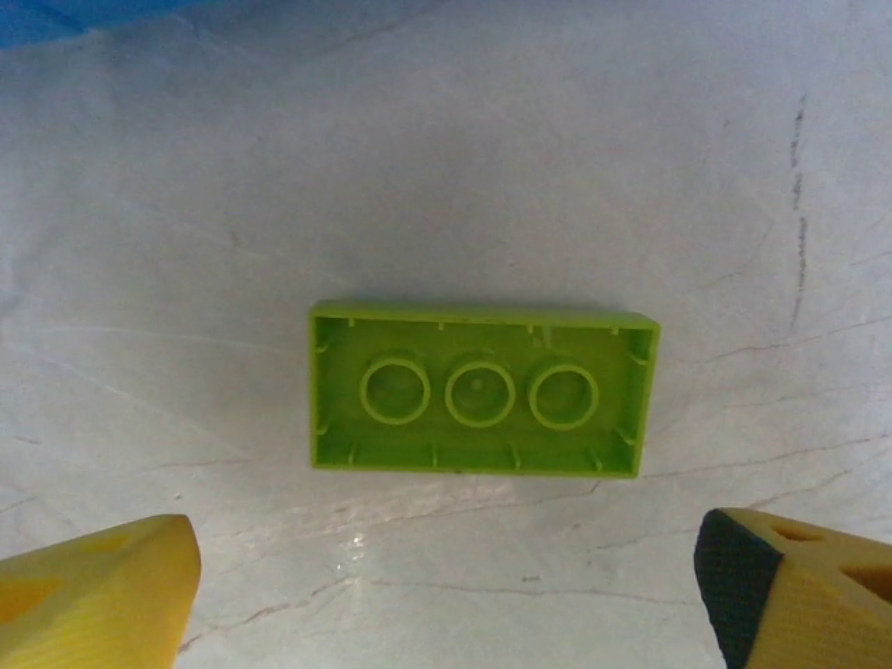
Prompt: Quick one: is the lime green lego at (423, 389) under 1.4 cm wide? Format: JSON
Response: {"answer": false}

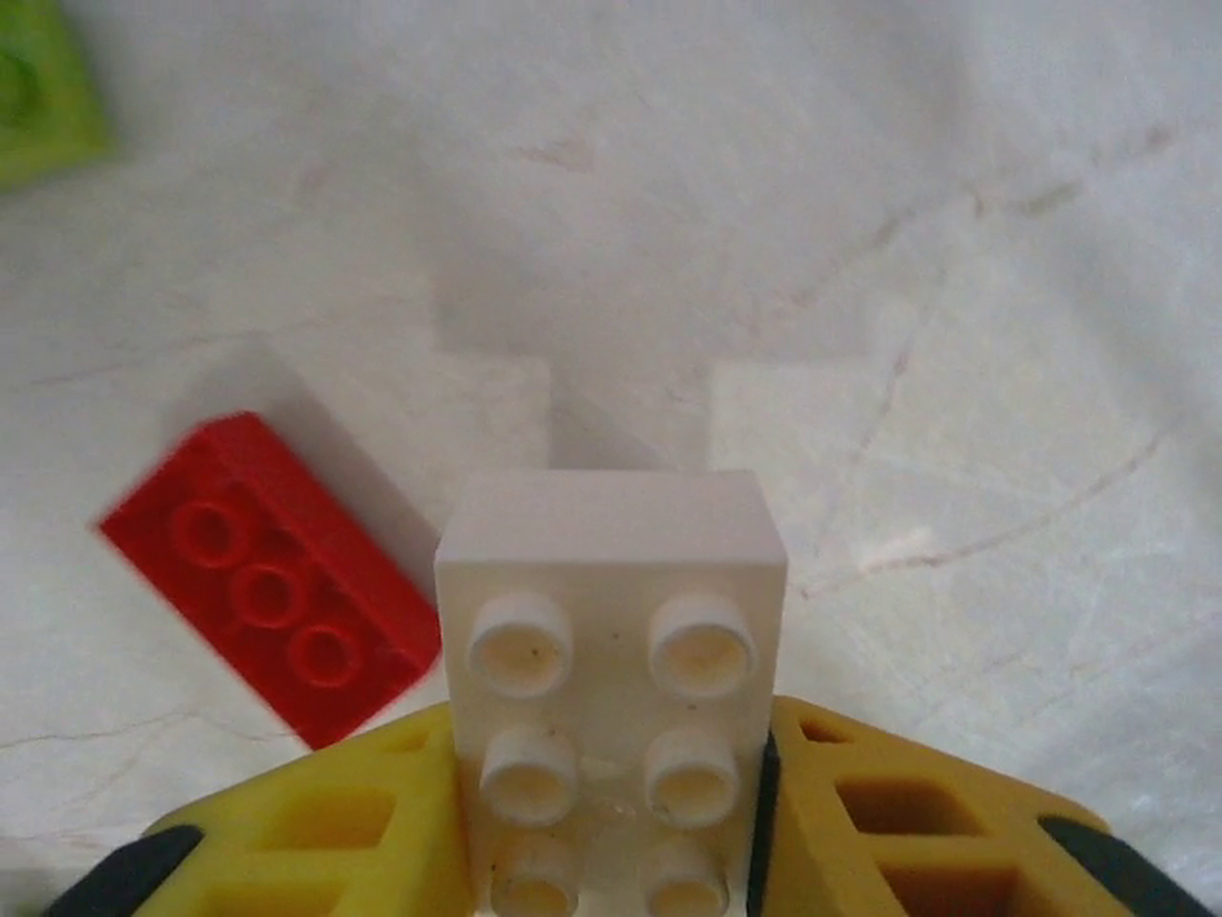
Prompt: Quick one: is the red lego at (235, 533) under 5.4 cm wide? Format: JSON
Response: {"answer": true}

